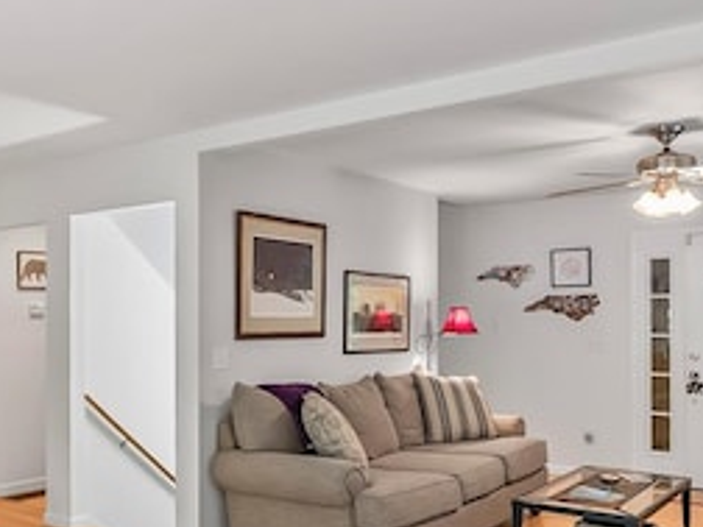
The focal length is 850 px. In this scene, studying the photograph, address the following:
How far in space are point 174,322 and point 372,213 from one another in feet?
5.98

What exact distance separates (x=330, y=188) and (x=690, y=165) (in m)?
2.16

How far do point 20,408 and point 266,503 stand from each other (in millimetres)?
2607

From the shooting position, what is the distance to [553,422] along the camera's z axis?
7443mm

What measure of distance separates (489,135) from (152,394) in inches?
103

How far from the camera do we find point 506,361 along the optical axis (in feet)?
25.1

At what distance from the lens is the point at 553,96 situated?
3.76 metres

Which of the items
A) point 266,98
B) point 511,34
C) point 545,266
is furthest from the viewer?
point 545,266

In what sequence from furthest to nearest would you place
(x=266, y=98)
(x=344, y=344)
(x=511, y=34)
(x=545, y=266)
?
1. (x=545, y=266)
2. (x=344, y=344)
3. (x=266, y=98)
4. (x=511, y=34)

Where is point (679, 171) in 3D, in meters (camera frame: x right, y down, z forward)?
(1.61, -0.46, 4.55)

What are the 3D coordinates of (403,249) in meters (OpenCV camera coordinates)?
(0.35, -0.10, 6.51)

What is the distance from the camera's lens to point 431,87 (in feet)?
12.3

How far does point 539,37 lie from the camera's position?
3.23 meters

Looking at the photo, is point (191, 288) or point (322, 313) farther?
point (322, 313)

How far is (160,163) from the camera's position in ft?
15.6

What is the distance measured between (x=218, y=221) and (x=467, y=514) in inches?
82.7

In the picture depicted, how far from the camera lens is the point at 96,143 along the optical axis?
15.8 ft

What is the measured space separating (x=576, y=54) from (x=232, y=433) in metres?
2.63

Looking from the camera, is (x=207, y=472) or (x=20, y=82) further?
(x=207, y=472)

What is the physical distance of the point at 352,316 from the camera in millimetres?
5889

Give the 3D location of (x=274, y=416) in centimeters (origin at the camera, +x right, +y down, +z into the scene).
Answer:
(-44, 84, 458)

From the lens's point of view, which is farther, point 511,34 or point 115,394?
point 115,394

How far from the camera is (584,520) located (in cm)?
455
